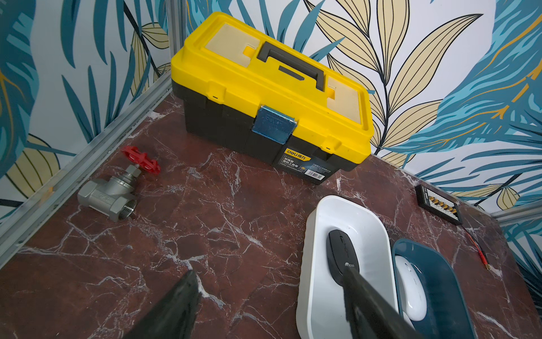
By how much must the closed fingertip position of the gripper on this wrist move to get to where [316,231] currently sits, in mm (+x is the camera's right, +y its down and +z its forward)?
(80, 52, 238)

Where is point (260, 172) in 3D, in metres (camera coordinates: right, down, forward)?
(-0.021, 0.007, 0.430)

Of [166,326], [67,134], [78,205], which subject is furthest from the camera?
[67,134]

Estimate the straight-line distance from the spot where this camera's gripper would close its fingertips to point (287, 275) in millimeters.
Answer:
283

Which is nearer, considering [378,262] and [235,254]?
[235,254]

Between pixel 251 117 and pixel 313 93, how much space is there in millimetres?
113

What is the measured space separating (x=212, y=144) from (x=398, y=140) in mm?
547

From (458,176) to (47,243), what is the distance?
99.7 centimetres

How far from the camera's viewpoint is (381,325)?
63mm

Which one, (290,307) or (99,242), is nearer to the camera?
(99,242)

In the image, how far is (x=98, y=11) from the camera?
303 millimetres

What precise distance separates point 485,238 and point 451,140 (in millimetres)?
333

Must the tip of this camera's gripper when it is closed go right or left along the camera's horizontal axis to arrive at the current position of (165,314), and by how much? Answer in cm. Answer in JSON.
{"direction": "left", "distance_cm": 3.7}

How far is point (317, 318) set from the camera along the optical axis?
0.326 metres

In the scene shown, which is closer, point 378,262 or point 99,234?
point 99,234

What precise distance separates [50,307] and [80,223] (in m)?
0.097

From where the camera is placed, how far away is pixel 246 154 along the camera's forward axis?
1.399ft

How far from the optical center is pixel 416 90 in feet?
1.541

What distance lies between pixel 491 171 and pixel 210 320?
33.60 inches

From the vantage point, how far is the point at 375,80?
47.7 cm

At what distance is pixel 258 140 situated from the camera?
1.234ft

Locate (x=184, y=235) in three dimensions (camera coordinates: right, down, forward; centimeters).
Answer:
(-14.3, 10.5, 31.8)

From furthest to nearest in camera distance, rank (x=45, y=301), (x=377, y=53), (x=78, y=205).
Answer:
(x=377, y=53)
(x=78, y=205)
(x=45, y=301)

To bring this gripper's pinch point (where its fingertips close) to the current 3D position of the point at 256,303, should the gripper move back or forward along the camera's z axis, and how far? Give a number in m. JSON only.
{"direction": "forward", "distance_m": 0.212}

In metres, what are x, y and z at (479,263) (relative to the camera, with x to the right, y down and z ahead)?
(0.592, 0.251, 0.534)

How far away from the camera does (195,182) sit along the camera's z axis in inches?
14.46

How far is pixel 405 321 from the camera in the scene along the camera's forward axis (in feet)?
0.206
